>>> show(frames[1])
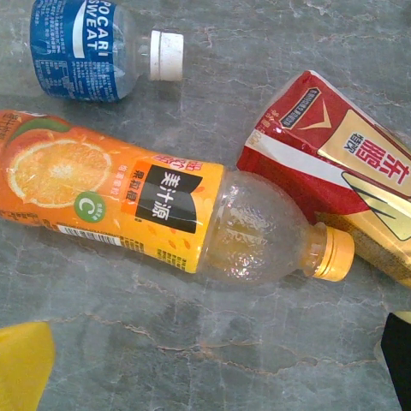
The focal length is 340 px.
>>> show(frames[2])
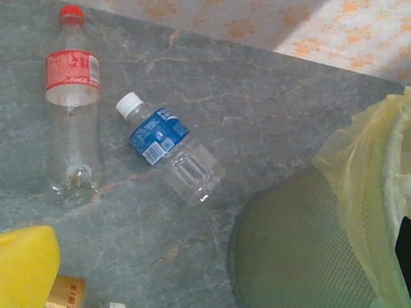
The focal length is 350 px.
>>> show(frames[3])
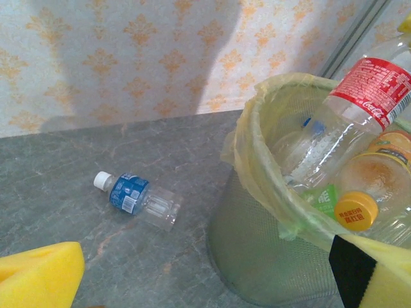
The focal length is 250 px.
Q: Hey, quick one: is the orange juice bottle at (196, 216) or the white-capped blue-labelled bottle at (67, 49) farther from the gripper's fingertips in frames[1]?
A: white-capped blue-labelled bottle
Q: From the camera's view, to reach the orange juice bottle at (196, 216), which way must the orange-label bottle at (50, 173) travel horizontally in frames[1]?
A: right
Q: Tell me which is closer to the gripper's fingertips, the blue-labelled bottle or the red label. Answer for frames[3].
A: red label
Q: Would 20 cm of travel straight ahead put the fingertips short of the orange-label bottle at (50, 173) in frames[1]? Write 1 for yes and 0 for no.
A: 0
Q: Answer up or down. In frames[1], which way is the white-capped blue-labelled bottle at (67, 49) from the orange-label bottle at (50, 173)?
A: up
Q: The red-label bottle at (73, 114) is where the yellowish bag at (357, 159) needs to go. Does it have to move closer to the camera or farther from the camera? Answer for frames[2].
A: farther
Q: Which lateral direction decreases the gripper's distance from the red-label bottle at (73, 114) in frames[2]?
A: left
